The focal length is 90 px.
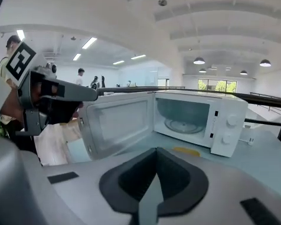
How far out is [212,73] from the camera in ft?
13.555

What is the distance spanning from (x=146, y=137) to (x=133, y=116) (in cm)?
16.0

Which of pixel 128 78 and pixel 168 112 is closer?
pixel 168 112

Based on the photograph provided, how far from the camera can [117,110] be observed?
0.367 m

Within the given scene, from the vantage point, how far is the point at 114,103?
34.5 cm

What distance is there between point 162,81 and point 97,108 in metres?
5.145

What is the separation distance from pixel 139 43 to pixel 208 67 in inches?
181.89

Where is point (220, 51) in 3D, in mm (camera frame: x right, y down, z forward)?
(4063, -3185, 2833)

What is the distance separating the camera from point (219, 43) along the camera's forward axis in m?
2.491

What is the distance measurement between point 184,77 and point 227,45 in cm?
334.4

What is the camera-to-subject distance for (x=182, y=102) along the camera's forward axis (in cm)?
61.2

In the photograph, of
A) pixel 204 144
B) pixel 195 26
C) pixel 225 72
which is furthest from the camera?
pixel 225 72

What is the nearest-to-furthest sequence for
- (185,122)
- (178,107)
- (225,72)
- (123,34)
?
(185,122) < (178,107) < (123,34) < (225,72)

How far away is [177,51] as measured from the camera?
4.008 metres

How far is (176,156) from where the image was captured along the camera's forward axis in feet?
0.266

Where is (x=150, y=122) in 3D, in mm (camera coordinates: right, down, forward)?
(55, 55, 509)

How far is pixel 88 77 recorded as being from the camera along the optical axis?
477.6 centimetres

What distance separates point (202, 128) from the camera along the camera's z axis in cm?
43.9

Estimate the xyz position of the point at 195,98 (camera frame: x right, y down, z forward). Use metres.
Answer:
(0.233, -0.058, 0.330)

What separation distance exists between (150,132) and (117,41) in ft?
7.911

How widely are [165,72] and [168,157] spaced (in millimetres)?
5330

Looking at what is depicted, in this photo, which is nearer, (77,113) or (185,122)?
(77,113)

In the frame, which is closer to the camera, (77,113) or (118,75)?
(77,113)
